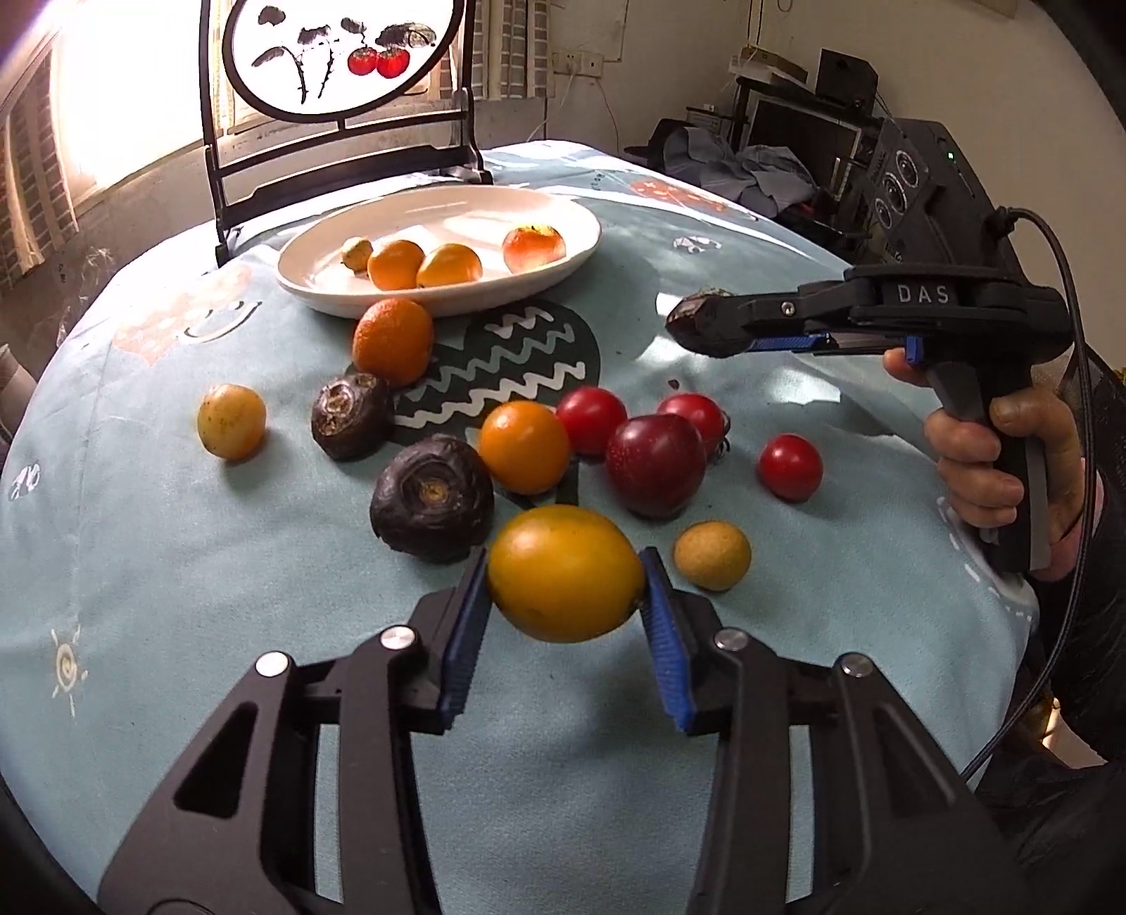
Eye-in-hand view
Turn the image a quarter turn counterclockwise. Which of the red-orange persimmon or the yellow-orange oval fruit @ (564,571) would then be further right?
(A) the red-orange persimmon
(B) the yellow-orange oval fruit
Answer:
B
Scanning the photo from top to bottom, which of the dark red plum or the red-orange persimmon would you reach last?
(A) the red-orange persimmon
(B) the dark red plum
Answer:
B
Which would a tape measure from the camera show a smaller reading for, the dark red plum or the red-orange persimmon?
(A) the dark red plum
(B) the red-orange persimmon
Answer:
A
